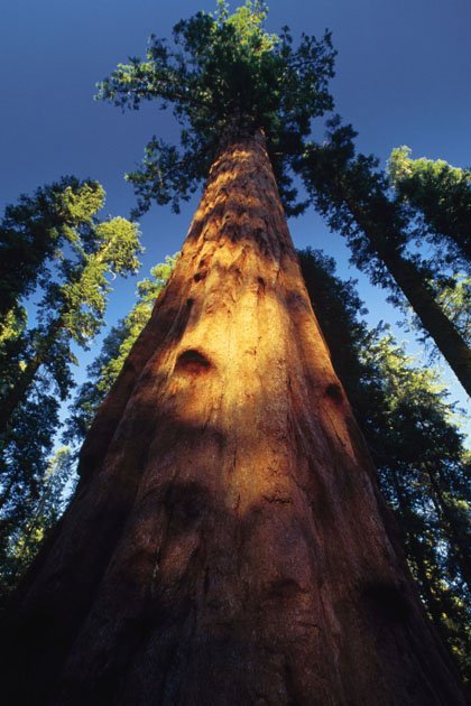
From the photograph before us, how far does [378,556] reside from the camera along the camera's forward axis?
1.34 m

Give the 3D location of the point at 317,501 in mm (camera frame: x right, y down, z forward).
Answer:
(355, 640, 1454)

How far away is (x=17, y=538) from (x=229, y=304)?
32.8m

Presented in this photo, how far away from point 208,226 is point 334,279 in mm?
11514

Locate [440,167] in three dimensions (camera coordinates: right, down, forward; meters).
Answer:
(8.94, -8.11, 14.75)

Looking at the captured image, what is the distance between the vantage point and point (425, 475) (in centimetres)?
1450

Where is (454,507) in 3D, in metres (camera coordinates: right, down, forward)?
(9.59, 6.74, 14.77)

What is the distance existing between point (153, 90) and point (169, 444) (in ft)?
36.8

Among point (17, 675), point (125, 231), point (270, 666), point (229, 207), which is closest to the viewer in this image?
point (270, 666)

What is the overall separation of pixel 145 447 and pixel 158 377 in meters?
0.47

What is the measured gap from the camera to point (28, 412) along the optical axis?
13523 mm

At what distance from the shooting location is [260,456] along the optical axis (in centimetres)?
140

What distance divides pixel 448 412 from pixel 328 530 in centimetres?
1928

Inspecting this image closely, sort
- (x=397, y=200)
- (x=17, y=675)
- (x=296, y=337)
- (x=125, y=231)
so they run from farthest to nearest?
(x=125, y=231) → (x=397, y=200) → (x=296, y=337) → (x=17, y=675)

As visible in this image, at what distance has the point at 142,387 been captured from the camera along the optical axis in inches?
79.0

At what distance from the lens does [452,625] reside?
15.3 metres

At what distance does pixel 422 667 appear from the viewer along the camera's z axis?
113 cm

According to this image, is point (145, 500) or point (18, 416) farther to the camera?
point (18, 416)

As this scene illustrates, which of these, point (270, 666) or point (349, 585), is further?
point (349, 585)

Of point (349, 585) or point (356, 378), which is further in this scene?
point (356, 378)

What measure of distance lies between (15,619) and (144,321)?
14.7 meters

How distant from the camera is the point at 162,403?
179 centimetres

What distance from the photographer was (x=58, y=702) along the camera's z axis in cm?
86
